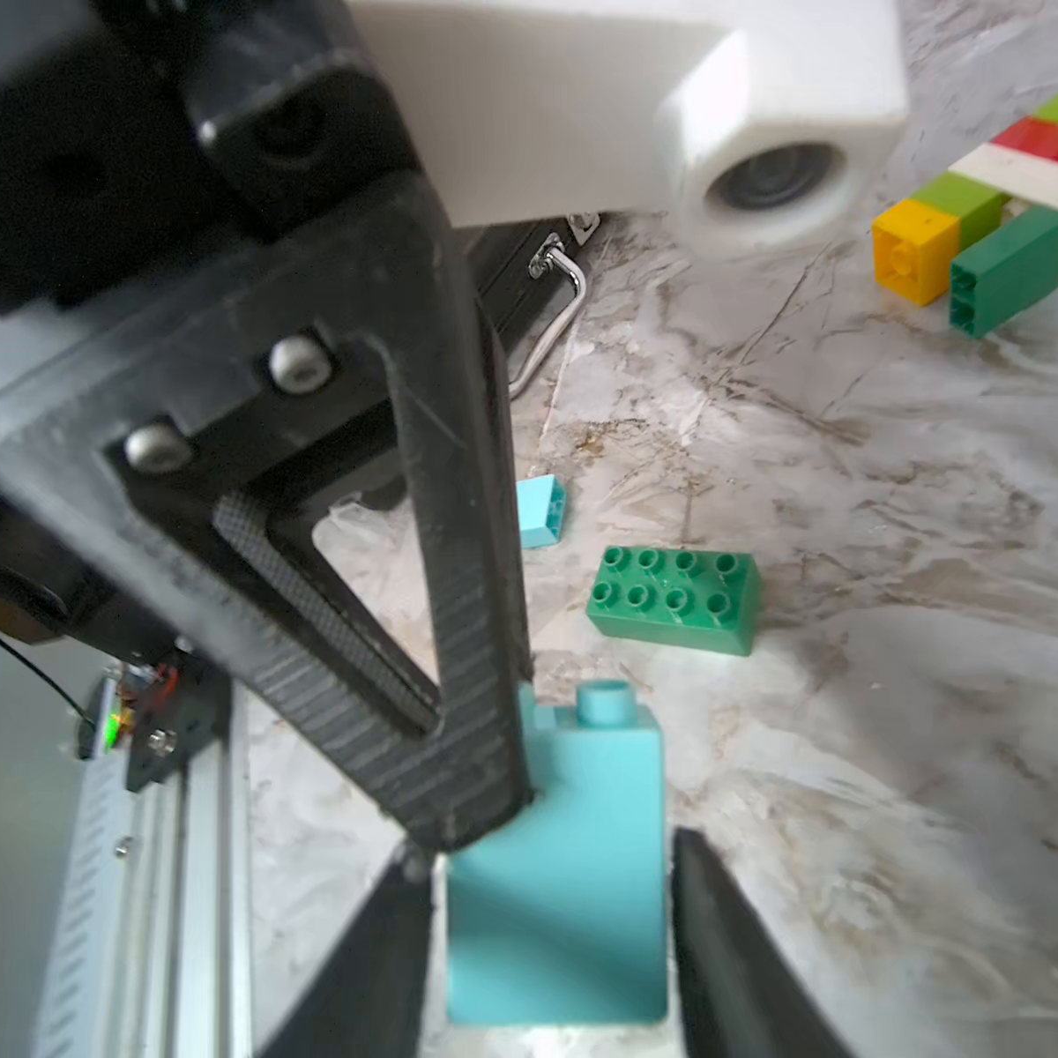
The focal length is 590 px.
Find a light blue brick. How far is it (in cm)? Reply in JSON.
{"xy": [558, 890], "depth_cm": 8.3}
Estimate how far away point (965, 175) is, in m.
0.263
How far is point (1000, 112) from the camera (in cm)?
32.3
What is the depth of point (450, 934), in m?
0.083
